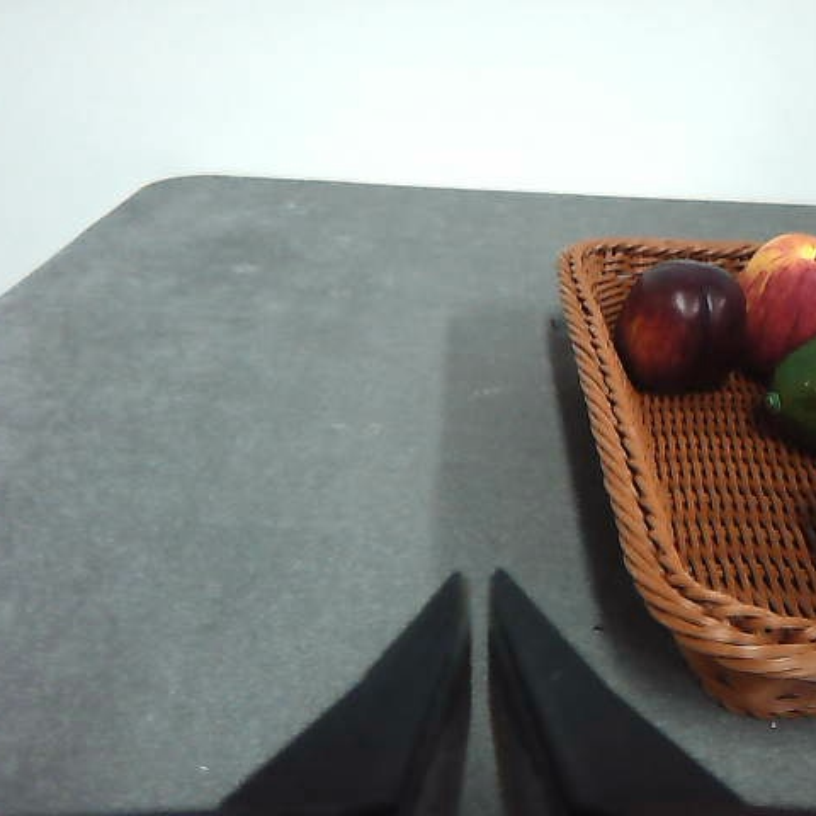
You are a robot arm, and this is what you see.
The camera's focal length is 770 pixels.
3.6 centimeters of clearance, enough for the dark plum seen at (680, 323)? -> No
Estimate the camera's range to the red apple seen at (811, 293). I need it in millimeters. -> 366 millimeters
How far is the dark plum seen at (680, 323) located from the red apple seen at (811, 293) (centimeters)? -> 6.3 centimeters
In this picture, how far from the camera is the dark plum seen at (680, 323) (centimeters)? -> 36.5 centimeters
